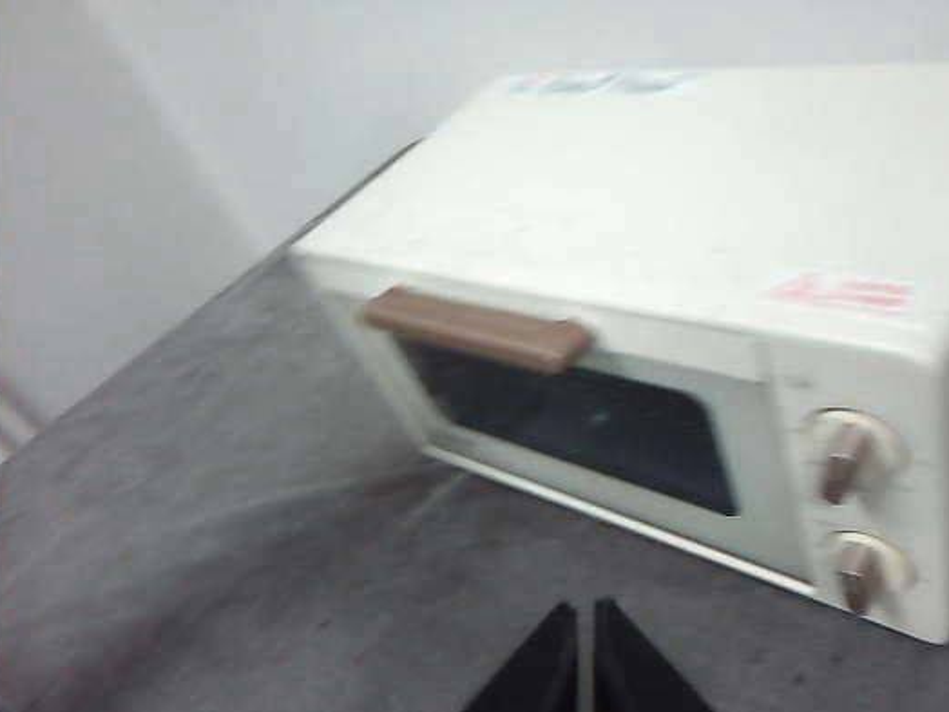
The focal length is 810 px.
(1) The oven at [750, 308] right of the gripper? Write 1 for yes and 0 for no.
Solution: 1
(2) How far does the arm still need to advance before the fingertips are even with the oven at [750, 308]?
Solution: 19.8cm
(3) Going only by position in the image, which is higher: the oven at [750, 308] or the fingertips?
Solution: the oven at [750, 308]
